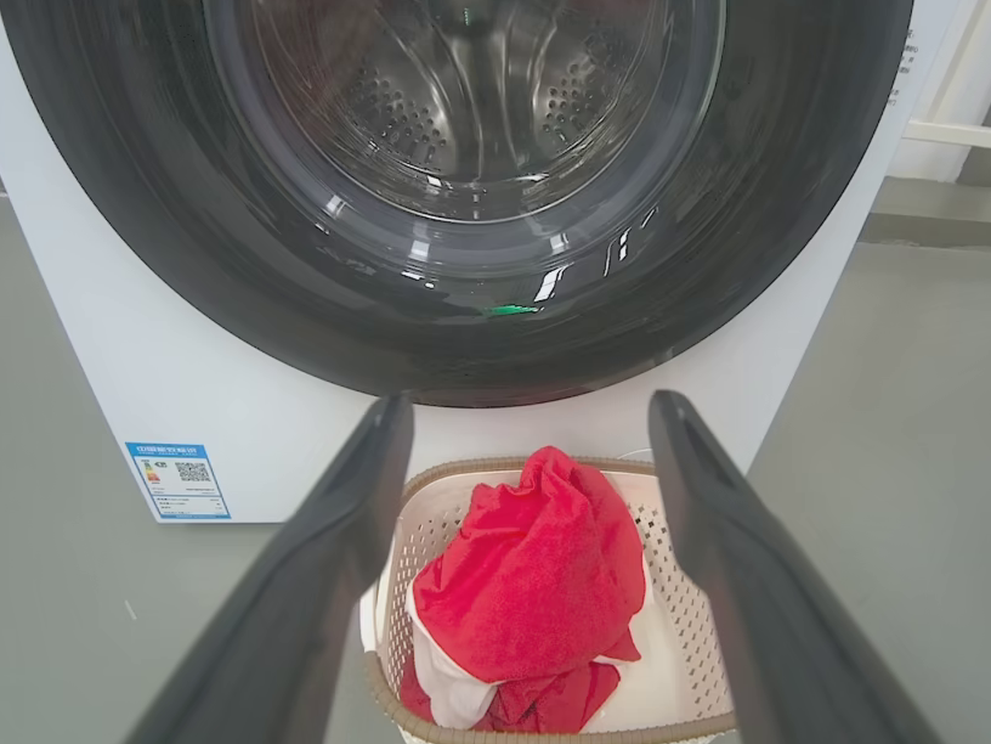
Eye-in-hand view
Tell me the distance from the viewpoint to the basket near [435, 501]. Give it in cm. approximately 53.7 cm
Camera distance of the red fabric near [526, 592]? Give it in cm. approximately 44.5 cm
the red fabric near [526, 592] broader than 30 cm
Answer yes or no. no
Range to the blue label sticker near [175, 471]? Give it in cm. approximately 56.1 cm
